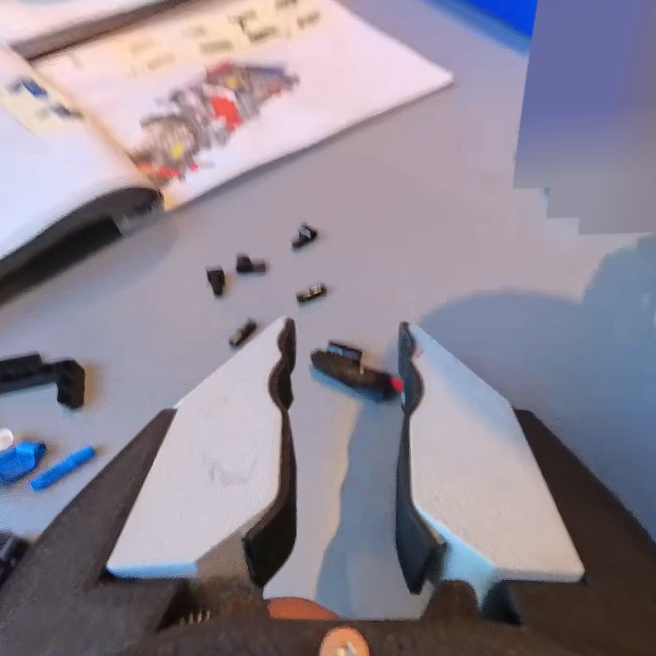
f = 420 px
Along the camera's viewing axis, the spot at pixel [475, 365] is 7.8 in out.
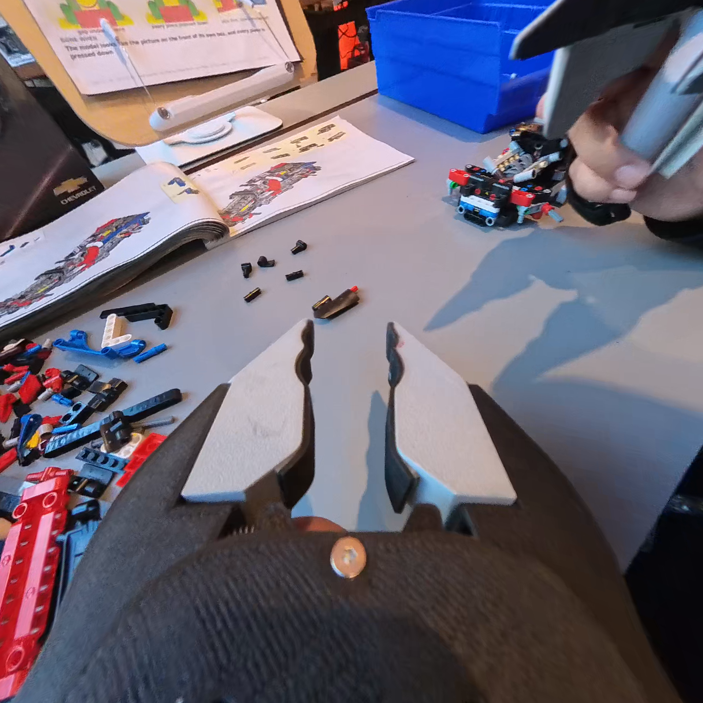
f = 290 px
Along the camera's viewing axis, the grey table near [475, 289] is 9.2 in out.
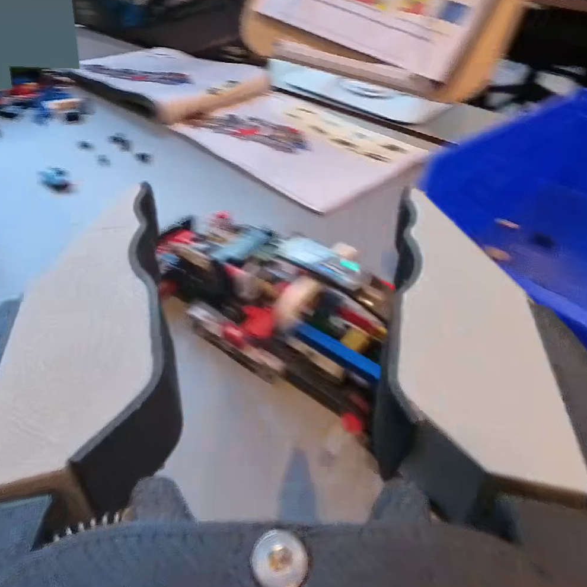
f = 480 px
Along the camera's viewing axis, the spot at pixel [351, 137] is 22.4 in out.
